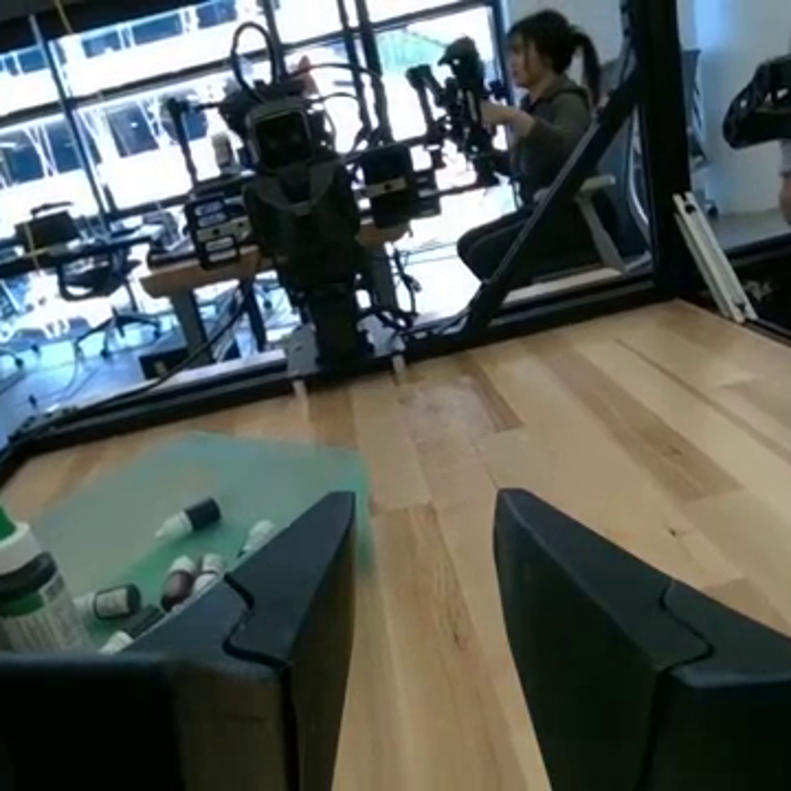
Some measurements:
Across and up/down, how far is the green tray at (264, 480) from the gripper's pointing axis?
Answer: 8.0 cm to the left and 16.1 cm down
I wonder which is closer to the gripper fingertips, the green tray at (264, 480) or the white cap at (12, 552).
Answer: The white cap
